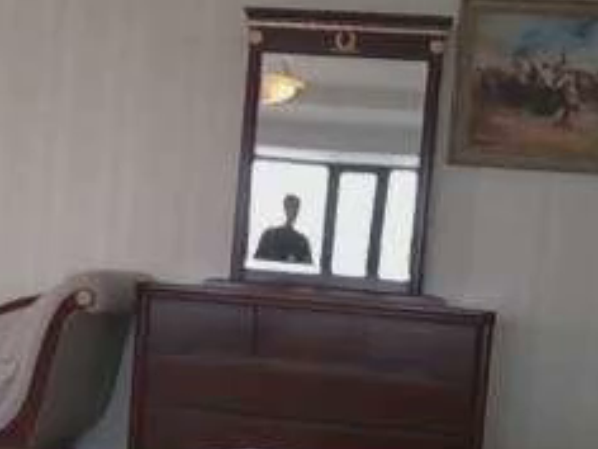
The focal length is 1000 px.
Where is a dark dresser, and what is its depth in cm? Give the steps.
Position in the image: (340, 379)
Edge pixels: (135, 369), (484, 389)
Apparent size = sqrt((484 - 135)**2 + (389 - 369)**2) = 350 px
Actual size ~ 111.5 cm
Depth = focal length * actual size / apparent size = 1000 * 111.5 / 350 = 318.6 cm
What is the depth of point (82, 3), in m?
3.694
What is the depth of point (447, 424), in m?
3.132
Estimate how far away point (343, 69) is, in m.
3.546
